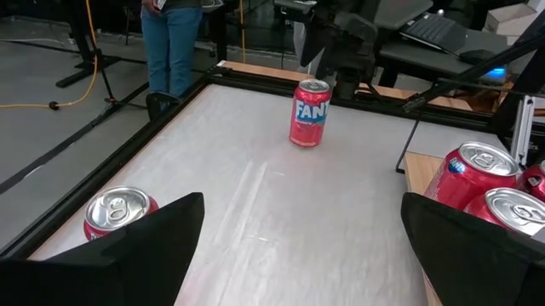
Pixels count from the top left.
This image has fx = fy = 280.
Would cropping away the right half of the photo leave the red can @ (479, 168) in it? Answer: no
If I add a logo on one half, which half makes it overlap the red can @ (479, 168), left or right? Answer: right
